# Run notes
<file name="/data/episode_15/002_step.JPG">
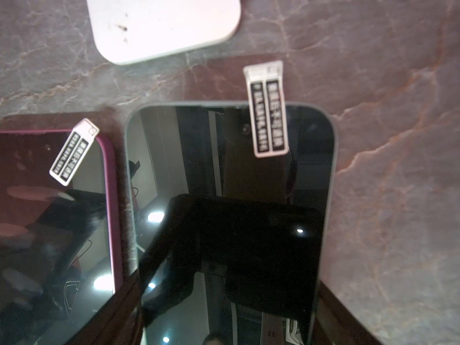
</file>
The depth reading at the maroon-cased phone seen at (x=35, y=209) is 88 mm.
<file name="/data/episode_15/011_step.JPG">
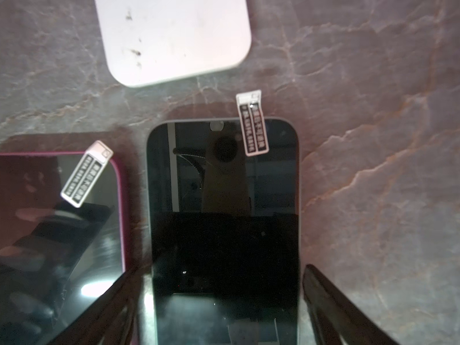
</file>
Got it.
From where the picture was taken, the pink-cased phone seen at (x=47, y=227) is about 87 mm away.
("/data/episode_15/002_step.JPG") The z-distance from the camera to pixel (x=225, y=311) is 83 mm.
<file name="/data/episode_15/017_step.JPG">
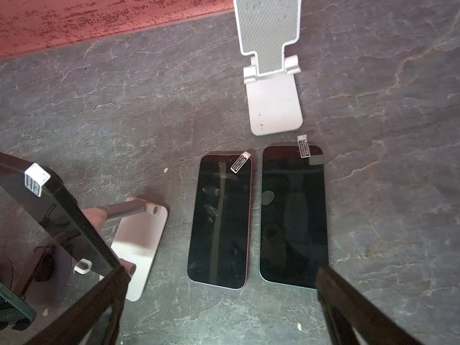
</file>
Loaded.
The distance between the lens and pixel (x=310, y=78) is 279 mm.
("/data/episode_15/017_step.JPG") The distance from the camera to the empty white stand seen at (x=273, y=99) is 272 mm.
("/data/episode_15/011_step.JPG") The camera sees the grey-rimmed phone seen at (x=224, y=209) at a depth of 92 mm.
